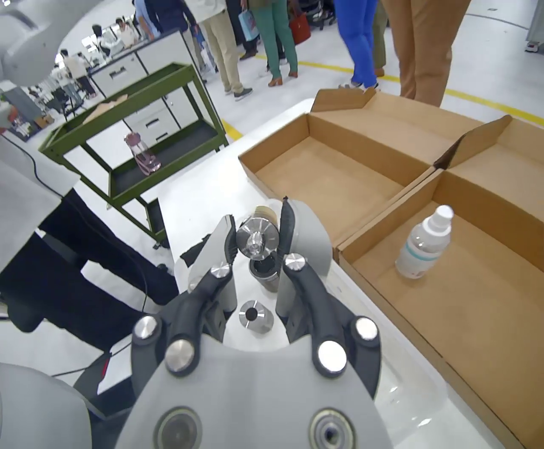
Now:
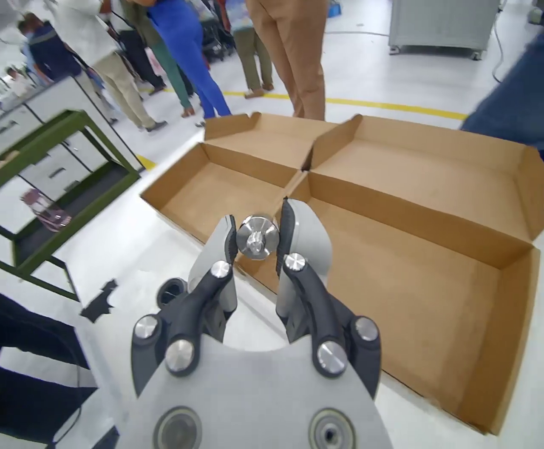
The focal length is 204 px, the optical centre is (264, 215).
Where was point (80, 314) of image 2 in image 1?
[181, 255]
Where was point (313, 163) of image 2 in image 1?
[452, 162]
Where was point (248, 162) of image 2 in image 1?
[358, 144]
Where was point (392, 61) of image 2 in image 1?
[527, 60]
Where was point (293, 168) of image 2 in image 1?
[424, 162]
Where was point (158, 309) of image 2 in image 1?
[237, 271]
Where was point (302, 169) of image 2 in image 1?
[436, 166]
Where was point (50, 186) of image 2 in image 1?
[145, 134]
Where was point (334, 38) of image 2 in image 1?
hidden
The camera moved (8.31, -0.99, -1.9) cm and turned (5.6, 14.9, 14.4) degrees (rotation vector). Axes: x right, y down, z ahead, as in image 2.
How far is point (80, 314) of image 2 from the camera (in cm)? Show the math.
Match in image 1: (181, 255)
Lens distortion: too large to triangulate
Depth by eye ≈ 27.7 cm
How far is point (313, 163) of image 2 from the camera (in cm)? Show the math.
Match in image 1: (452, 162)
Lens distortion: too large to triangulate
Depth by eye ≈ 36.2 cm
